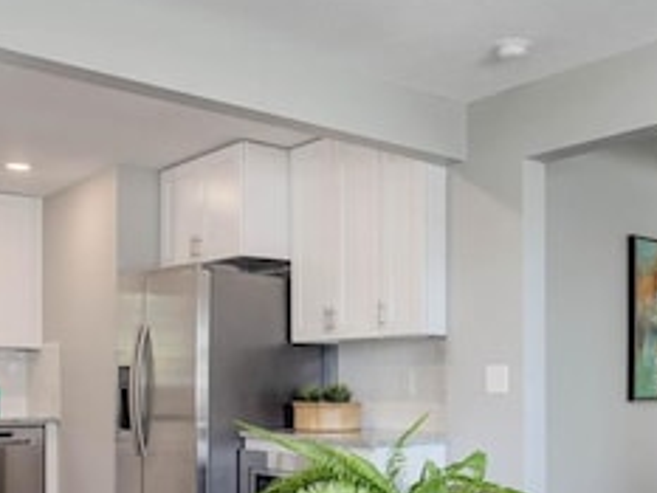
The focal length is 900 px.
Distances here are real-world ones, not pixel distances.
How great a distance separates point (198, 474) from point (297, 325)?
37.7 inches

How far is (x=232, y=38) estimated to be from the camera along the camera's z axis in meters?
3.29

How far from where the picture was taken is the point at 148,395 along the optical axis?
4877mm

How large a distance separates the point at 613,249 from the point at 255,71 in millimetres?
2320

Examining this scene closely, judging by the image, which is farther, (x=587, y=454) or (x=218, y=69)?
(x=587, y=454)

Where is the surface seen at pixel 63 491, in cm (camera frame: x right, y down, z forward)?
(-169, 159, 580)

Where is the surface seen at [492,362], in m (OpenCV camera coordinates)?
(0.70, 0.49, 3.70)

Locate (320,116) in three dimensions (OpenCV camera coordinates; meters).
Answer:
(-0.02, -0.47, 3.50)

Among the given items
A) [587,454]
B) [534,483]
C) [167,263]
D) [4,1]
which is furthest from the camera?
[167,263]

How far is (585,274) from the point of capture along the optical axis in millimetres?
4518

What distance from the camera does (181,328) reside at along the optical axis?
4.70 metres

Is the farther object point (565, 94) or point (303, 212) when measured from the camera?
point (303, 212)

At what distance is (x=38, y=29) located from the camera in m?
2.93

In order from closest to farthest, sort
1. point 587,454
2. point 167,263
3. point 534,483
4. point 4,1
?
1. point 4,1
2. point 534,483
3. point 587,454
4. point 167,263

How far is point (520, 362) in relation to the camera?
3579mm

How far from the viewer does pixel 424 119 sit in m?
3.83

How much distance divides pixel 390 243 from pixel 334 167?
0.66 meters

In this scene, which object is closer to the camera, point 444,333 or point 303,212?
point 444,333

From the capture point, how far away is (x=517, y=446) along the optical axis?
3.54 m

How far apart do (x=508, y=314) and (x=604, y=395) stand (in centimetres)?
119

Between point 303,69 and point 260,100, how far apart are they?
0.23 m

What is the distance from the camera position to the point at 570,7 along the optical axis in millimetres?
2982

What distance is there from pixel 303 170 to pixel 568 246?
4.78 feet
